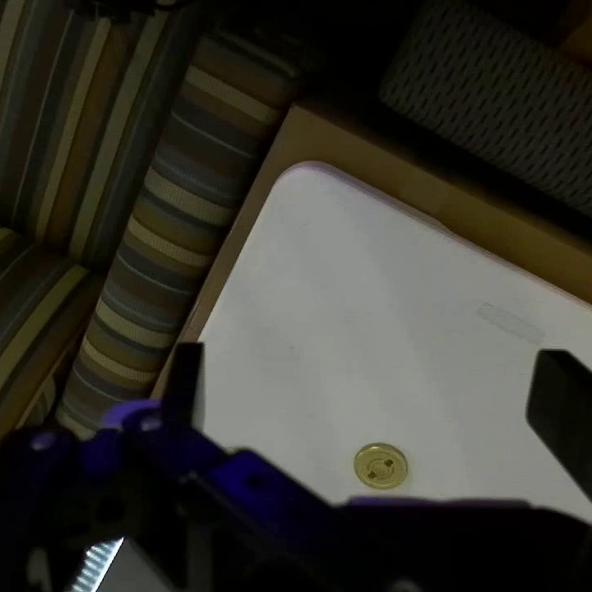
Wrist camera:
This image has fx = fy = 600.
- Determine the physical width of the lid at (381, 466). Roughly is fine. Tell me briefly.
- I'd estimate 7 cm.
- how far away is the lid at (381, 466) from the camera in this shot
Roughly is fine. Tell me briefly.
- 78 cm.
